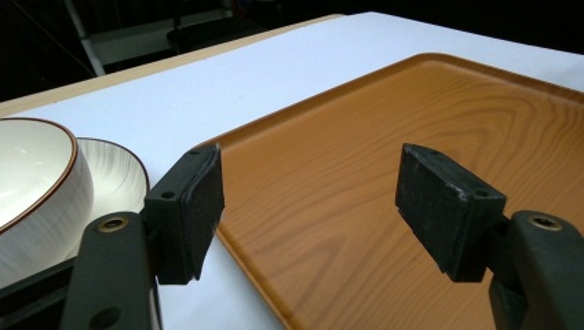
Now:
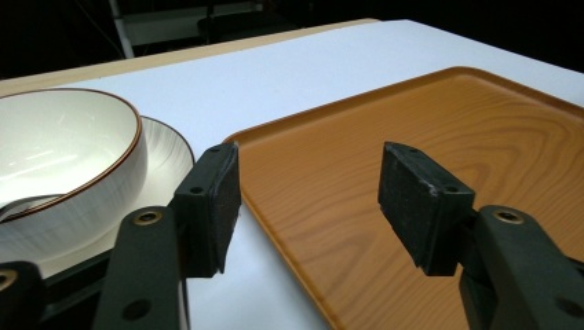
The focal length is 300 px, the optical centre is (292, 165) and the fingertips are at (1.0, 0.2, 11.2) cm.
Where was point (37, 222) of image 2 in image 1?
out of view
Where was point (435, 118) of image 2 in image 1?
[404, 108]
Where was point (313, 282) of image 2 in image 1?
[280, 297]
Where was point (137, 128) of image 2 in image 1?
[72, 149]
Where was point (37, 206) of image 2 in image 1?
out of view
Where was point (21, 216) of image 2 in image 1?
out of view
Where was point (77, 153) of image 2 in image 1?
[17, 186]
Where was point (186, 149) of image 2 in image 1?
[140, 169]
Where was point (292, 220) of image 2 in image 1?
[258, 232]
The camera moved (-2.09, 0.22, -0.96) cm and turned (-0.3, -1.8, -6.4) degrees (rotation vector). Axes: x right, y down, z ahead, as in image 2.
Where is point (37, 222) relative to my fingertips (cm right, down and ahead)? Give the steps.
Match in image 1: out of view, so can't triangulate
Depth ≈ 12.5 cm
Right of the camera = (x - centre x) × depth / focal length = (37 - 292) × 12.5 / 300 = -10.6 cm
Down from the camera = (y - centre y) × depth / focal length = (222 - 165) × 12.5 / 300 = 2.4 cm
Offset = (right, down, depth) - fingertips = (-10.6, 2.4, 12.5) - (1.0, 0.2, 11.2) = (-11.6, 2.2, 1.3) cm
Between the fingers? no
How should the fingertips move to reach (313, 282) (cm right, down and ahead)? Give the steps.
Match in image 1: (280, 297)
Lens distortion: small
Without the rotation = (280, 297) rotated by (0.3, 1.8, 6.4) degrees = (275, 293)
Disparity in x = 275 - 313 = -38 px
Pixels from centre = 275 - 292 = -17 px
Depth = (focal length × move right - pixels from centre × move ahead) / disparity = (300 × (-2.09) - (-17) × (-0.96)) / (-38) = (-627 - 16.32) / (-38) = -643.32 / (-38) = 16.9 cm
Right of the camera = (x - centre x) × depth / focal length = (313 - 292) × 16.9 / 300 = 1.2 cm
Down from the camera = (y - centre y) × depth / focal length = (282 - 165) × 16.9 / 300 = 6.6 cm
Offset = (right, down, depth) - fingertips = (1.2, 6.6, 16.9) - (1.0, 0.2, 11.2) = (0.2, 6.4, 5.7) cm
Between the fingers? no
